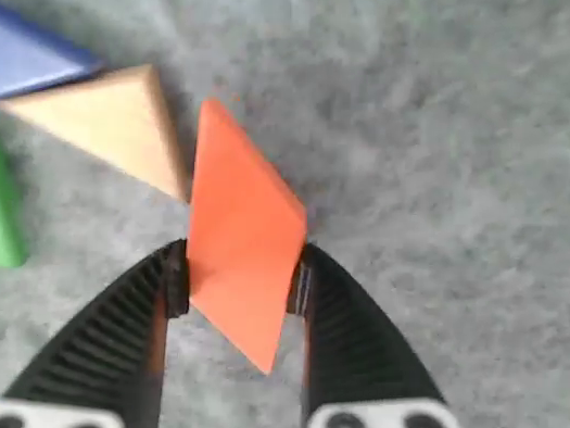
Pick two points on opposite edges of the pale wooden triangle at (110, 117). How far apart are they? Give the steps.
True size ≈ 2.4 cm
Endpoints: (91, 155), (137, 66)
Size in pixels = √((137 - 91)² + (155 - 66)²) = 100 px
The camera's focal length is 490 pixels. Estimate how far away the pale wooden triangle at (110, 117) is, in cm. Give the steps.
Depth = focal length · true size / size in pixels = 490 · 2.4 / 100 = 11.8 cm
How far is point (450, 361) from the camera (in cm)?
15.0
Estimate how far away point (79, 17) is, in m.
0.110
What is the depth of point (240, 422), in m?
0.166
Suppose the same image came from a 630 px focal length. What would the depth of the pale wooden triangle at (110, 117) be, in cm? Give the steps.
Depth = focal length · true size / size in pixels = 630 · 2.4 / 100 = 15.1 cm
